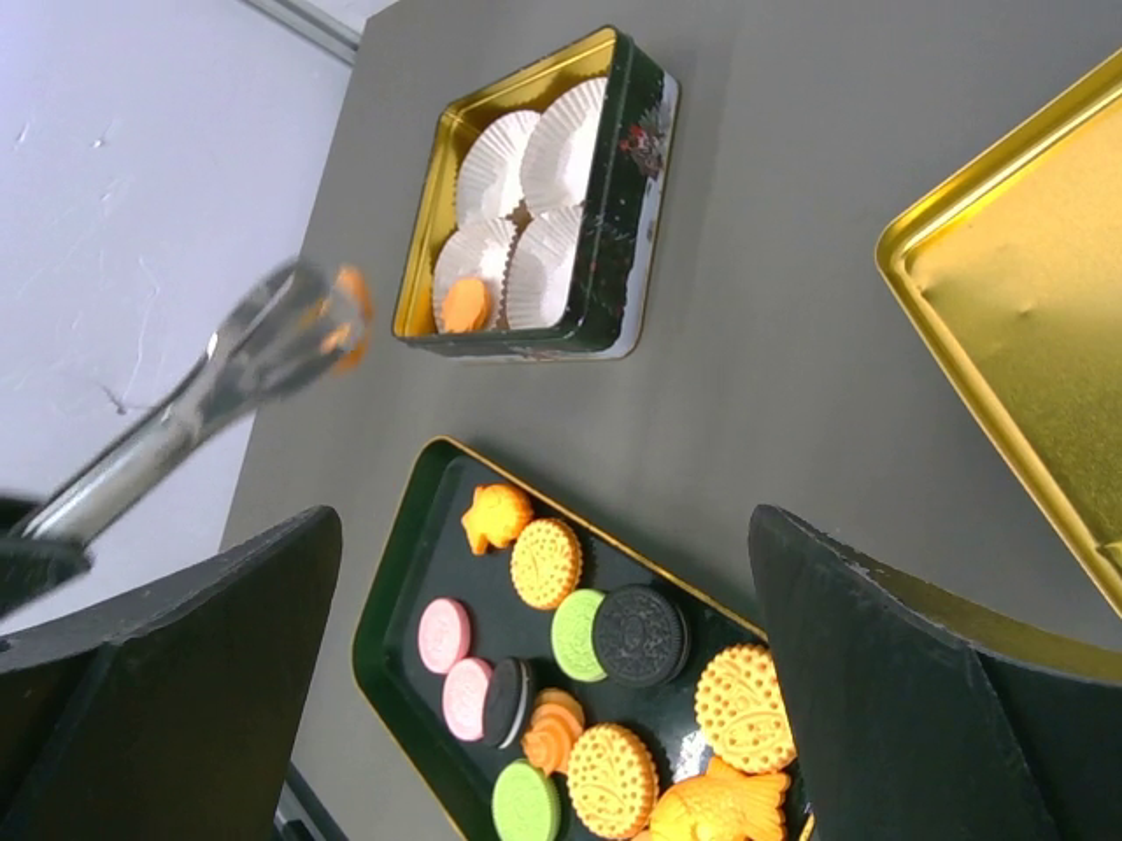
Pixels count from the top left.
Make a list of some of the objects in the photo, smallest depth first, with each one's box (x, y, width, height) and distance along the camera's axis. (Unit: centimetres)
- gold metal tray: [877, 53, 245, 560], 24.6 cm
- round yellow cracker: [694, 645, 102, 129], 27.3 cm
- round yellow cracker: [568, 724, 89, 115], 30.8 cm
- black sandwich cookie: [593, 585, 96, 104], 30.8 cm
- green round cookie: [550, 589, 57, 94], 34.3 cm
- green round cookie: [491, 760, 70, 81], 34.3 cm
- black sandwich cookie: [482, 657, 54, 91], 35.0 cm
- rectangular metal tin: [393, 26, 285, 333], 35.6 cm
- round yellow cracker: [510, 519, 72, 91], 36.8 cm
- orange fish-shaped cracker: [461, 484, 72, 71], 39.5 cm
- pink round cookie: [442, 657, 51, 84], 39.7 cm
- white paper cupcake liner: [521, 77, 86, 139], 41.0 cm
- white paper cupcake liner: [505, 208, 77, 121], 41.2 cm
- pink round cookie: [417, 597, 55, 78], 42.1 cm
- gold metal tray: [393, 28, 224, 310], 42.3 cm
- white paper cupcake liner: [433, 219, 82, 114], 46.1 cm
- white paper cupcake liner: [456, 110, 84, 118], 46.4 cm
- dark green baking tray: [352, 438, 411, 403], 46.7 cm

